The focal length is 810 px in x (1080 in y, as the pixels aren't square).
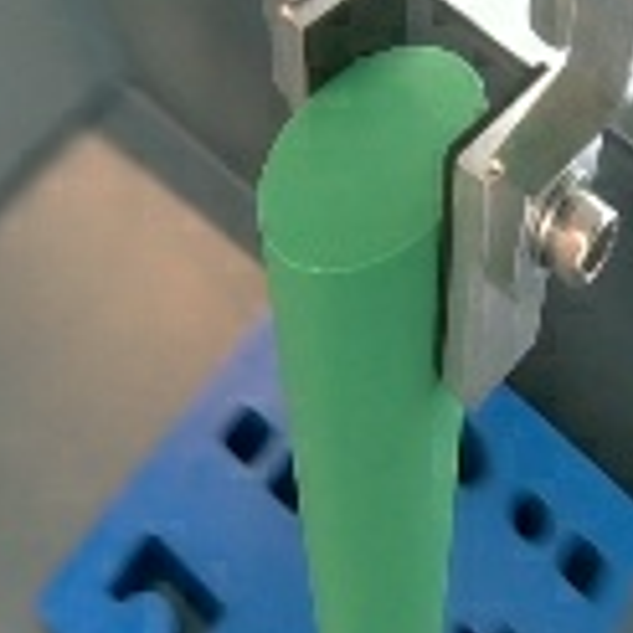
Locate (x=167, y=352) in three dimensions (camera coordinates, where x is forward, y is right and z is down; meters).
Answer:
(0.502, -0.090, 0.018)

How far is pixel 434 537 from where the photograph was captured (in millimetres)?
173

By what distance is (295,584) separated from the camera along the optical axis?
1.277ft

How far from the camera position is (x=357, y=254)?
4.56 inches

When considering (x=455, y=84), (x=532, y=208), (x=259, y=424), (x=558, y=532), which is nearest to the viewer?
(x=532, y=208)

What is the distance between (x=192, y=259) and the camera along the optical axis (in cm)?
53.2

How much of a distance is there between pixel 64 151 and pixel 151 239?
3.20 inches

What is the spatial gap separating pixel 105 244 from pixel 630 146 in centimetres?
32.2

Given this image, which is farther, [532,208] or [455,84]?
[455,84]

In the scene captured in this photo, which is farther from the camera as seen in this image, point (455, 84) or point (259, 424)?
point (259, 424)

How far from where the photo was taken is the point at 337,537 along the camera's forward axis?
16.2 centimetres

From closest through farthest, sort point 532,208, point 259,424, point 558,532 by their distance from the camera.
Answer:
1. point 532,208
2. point 558,532
3. point 259,424

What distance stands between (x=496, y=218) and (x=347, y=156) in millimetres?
28

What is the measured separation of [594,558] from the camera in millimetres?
409

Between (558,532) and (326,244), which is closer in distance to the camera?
(326,244)

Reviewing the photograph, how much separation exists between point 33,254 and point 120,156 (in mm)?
80

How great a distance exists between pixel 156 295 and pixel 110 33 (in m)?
0.16

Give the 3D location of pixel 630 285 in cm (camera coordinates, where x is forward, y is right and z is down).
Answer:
(42.2, 16.8, -1.2)

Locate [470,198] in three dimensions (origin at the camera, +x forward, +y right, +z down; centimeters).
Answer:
(11.1, 2.1, -1.2)

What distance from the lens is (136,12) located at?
566 mm

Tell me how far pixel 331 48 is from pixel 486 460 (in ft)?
1.05

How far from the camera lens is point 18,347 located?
49.7 centimetres

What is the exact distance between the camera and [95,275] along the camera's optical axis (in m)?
0.52
